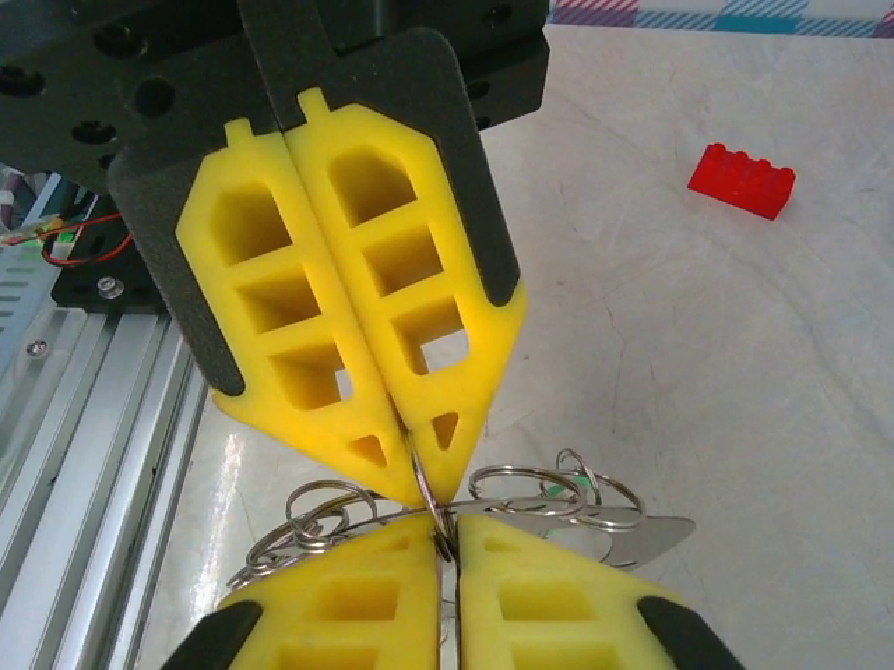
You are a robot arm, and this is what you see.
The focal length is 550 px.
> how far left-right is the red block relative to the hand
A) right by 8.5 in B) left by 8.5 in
A) right by 8.5 in
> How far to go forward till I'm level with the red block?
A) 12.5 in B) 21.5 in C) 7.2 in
A) 12.5 in
